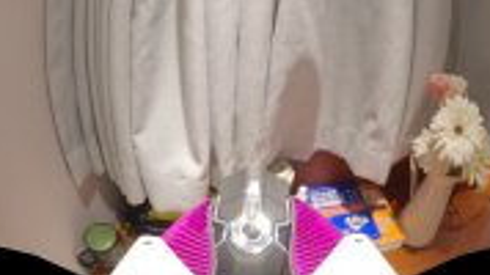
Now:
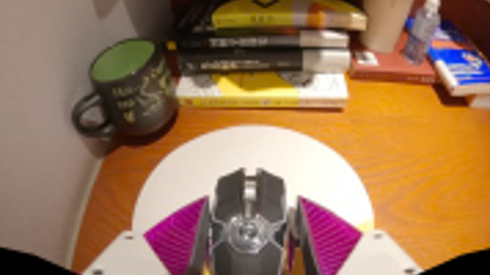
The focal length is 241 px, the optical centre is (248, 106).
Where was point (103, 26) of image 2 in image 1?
[88, 210]
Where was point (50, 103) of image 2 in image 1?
[67, 252]
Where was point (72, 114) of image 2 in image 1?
[78, 257]
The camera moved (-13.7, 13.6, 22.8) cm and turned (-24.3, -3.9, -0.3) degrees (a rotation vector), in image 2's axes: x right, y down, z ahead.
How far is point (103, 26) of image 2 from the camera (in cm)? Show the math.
In image 1: (88, 210)
Lens distortion: too large to triangulate
Depth: about 24.7 cm
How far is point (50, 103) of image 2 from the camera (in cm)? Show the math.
In image 1: (67, 252)
Lens distortion: too large to triangulate
Depth: about 17.4 cm
